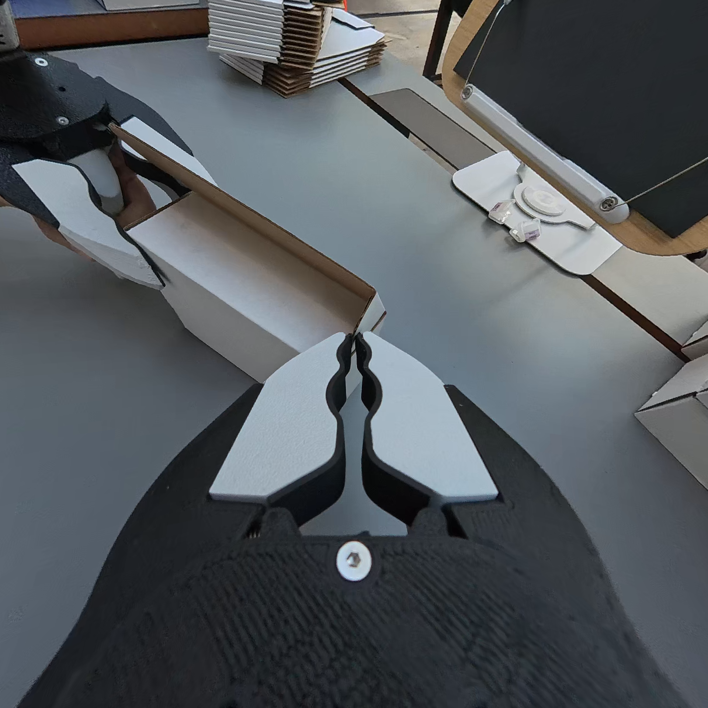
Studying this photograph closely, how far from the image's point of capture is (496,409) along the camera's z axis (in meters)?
0.267

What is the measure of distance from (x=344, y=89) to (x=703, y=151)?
19.53 inches

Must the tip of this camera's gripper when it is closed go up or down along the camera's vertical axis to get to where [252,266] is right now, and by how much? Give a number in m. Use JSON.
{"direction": "up", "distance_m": 0.044}

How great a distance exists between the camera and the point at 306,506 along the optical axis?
2.76 inches

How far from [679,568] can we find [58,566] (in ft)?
1.408

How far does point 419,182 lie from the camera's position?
0.412 m

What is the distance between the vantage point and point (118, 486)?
8.07 inches

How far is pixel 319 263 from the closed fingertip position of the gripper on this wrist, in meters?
0.054

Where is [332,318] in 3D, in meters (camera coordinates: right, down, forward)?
(-0.012, -0.020, 0.168)

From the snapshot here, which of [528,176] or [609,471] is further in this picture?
[528,176]

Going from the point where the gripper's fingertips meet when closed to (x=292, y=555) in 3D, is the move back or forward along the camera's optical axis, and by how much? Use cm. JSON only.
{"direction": "back", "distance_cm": 9.4}

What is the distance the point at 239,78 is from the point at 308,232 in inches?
14.16

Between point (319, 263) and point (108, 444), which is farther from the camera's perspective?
point (108, 444)

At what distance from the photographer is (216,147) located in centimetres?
39.2

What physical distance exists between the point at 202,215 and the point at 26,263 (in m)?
0.226

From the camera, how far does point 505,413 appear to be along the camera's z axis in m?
0.266

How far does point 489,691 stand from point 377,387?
0.066 m

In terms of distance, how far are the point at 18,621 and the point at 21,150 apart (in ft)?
0.878

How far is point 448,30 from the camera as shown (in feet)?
8.623

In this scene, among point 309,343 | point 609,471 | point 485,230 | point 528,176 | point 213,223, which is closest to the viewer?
point 309,343

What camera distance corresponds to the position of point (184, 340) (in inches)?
10.28

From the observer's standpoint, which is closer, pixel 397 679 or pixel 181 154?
pixel 397 679

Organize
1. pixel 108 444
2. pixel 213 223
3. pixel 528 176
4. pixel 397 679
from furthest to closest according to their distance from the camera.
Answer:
pixel 528 176 > pixel 108 444 > pixel 213 223 > pixel 397 679

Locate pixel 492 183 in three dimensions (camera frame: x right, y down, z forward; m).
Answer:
(0.199, -0.246, 0.428)

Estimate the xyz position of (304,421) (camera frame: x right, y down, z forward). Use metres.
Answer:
(-0.014, 0.019, 0.082)

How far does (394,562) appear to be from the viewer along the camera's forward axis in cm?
5.0

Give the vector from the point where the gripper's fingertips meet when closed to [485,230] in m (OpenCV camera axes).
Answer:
(0.169, -0.151, 0.237)
